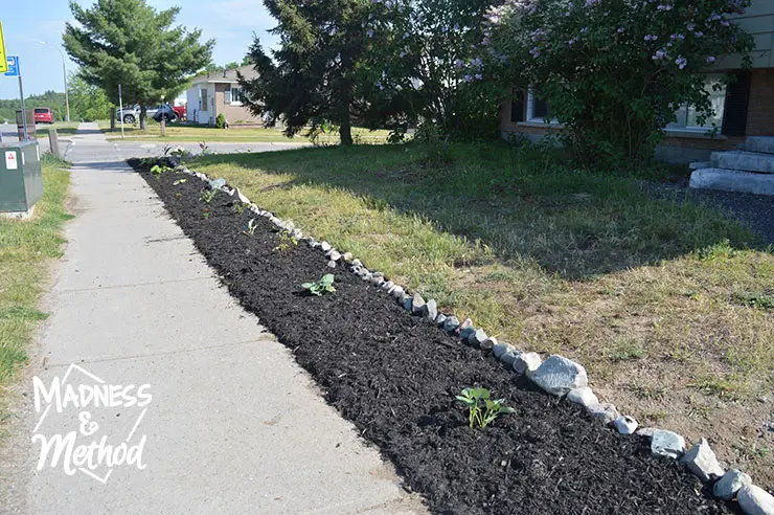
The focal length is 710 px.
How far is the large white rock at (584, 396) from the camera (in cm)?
372.9
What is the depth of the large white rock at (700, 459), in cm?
307.2
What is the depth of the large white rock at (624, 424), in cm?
345.3
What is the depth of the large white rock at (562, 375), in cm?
386.5
